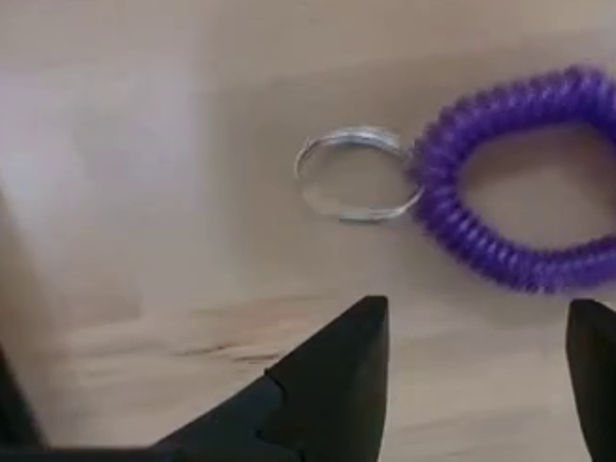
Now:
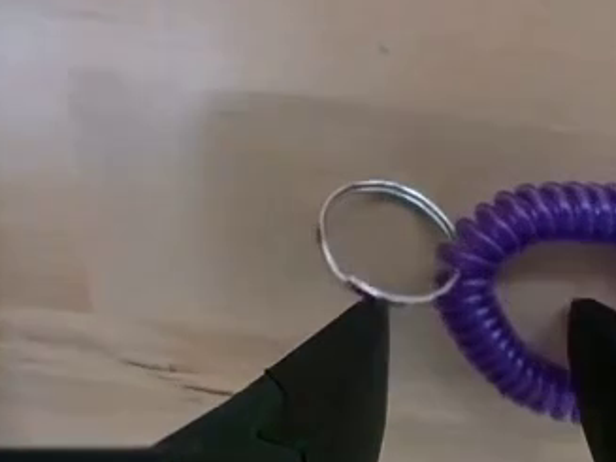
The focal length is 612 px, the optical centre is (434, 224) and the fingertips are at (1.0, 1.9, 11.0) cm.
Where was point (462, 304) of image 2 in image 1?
[436, 212]
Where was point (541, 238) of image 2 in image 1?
[484, 138]
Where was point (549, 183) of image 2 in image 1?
[481, 90]
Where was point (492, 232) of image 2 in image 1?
[443, 145]
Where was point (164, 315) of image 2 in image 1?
[202, 301]
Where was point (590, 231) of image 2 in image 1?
[523, 120]
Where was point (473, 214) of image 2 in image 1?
[424, 133]
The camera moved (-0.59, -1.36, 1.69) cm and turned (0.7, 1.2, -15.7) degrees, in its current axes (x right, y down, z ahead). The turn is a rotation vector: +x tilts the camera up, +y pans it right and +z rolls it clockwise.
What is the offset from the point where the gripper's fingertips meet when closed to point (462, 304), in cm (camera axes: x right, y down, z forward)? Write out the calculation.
Same point in image 1: (436, 212)
Lens distortion: small
With the camera's turn undone = (436, 212) rotated by (-0.7, -1.2, 15.7) degrees = (425, 219)
Parallax in y = 219 - 304 = -85 px
Pixels from centre = 219 - 224 = -5 px
Depth = (focal length × move down - pixels from centre × move ahead) / parallax = (612 × (-1.36) - (-5) × 1.69) / (-85) = (-832.32 - (-8.45)) / (-85) = -823.87 / (-85) = 9.7 cm
Right of the camera = (x - centre x) × depth / focal length = (462 - 434) × 9.7 / 612 = 0.4 cm
Down from the camera = (y - centre y) × depth / focal length = (304 - 224) × 9.7 / 612 = 1.3 cm
From the fingertips = (right, down, depth) - fingertips = (0.4, 1.3, 9.7) - (1.0, 1.9, 11.0) = (-0.6, -0.6, -1.3) cm
Between the fingers? maybe
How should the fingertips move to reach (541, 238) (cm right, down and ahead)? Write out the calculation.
Same point in image 1: (484, 138)
Lens distortion: small
With the camera's turn undone = (484, 138) rotated by (-0.7, -1.2, 15.7) degrees = (492, 161)
Parallax in y = 161 - 238 = -77 px
Pixels from centre = 161 - 224 = -63 px
Depth = (focal length × move down - pixels from centre × move ahead) / parallax = (612 × (-1.36) - (-63) × 1.69) / (-77) = (-832.32 - (-106.47)) / (-77) = -725.85 / (-77) = 9.4 cm
Right of the camera = (x - centre x) × depth / focal length = (541 - 434) × 9.4 / 612 = 1.6 cm
Down from the camera = (y - centre y) × depth / focal length = (238 - 224) × 9.4 / 612 = 0.2 cm
From the fingertips = (right, down, depth) - fingertips = (1.6, 0.2, 9.4) - (1.0, 1.9, 11.0) = (0.6, -1.7, -1.6) cm
Between the fingers? no
